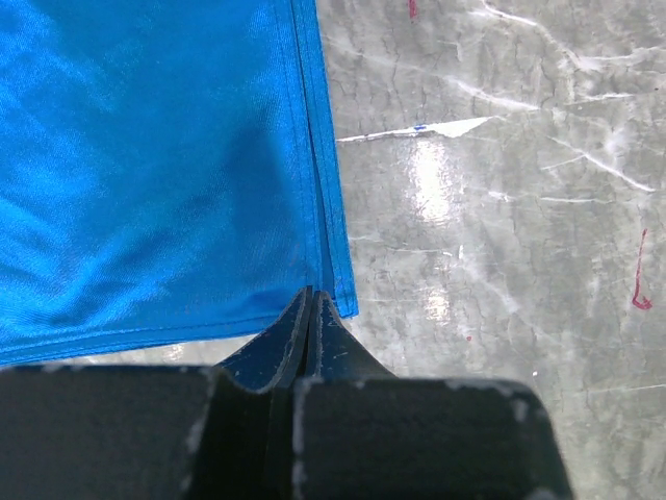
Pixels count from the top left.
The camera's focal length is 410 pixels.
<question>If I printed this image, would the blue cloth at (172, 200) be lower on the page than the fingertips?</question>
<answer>no</answer>
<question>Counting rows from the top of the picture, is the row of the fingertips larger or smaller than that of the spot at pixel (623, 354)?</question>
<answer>smaller</answer>
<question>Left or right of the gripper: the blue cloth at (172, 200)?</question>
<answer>left</answer>
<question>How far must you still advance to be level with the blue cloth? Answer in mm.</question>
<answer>39 millimetres</answer>
